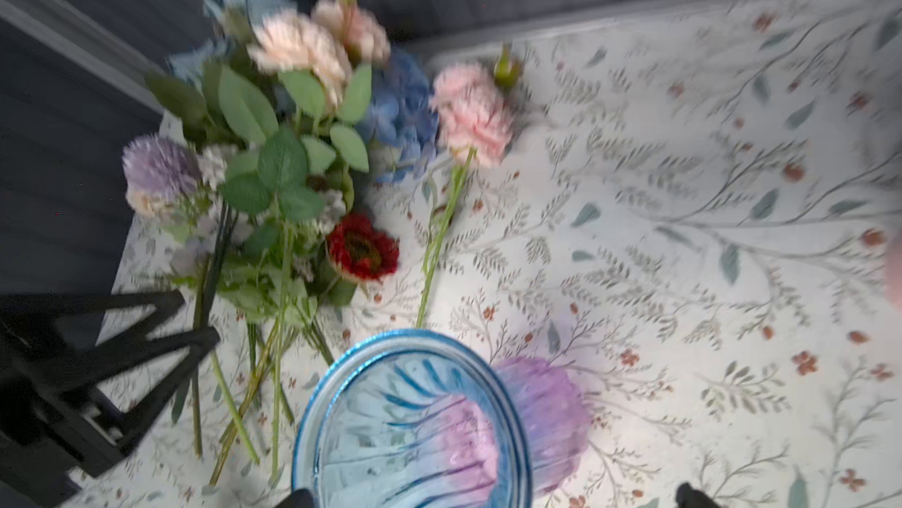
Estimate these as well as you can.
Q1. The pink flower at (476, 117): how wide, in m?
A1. That'd be about 0.068 metres.

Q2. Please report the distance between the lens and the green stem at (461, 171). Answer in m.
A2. I'd estimate 0.378 metres.

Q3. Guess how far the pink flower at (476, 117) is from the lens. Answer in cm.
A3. Looks like 32.9 centimetres.

